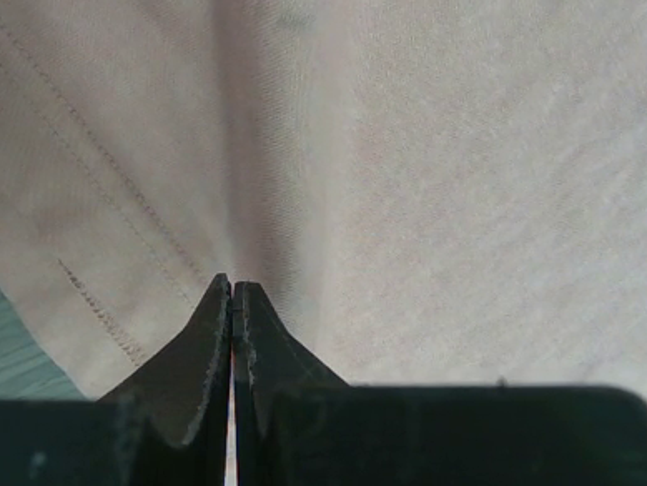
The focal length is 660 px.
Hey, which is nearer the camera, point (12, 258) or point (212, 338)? Point (212, 338).
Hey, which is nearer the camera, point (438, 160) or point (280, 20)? Point (280, 20).
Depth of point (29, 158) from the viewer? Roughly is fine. 15 centimeters.
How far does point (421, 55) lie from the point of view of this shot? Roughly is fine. 15 centimeters.
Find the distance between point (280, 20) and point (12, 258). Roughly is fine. 9 centimeters.
